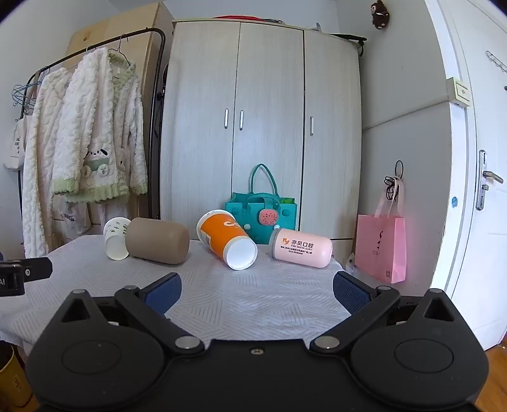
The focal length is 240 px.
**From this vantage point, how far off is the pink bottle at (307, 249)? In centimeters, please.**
40.3cm

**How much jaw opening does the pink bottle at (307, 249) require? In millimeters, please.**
57mm

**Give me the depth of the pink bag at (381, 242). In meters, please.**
0.878m

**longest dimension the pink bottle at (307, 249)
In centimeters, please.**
11.6cm

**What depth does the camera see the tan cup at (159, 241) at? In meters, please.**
0.367m

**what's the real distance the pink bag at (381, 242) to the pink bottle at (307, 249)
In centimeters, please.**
64.1cm

